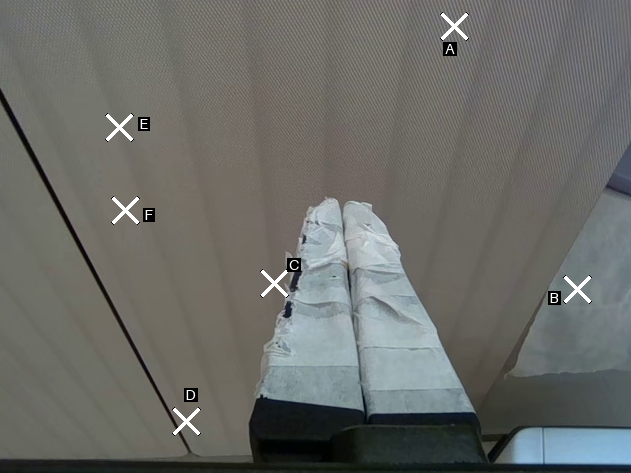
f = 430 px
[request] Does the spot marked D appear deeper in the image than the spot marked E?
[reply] Yes
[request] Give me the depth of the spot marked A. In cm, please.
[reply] About 23.9 cm from the camera.
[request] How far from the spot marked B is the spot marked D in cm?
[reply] Somewhere around 48.1 cm.
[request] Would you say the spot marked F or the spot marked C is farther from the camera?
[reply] The spot marked C is farther.
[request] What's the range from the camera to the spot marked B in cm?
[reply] Looks like 43.0 cm.
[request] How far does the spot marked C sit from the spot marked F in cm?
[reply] roughly 13.6 cm
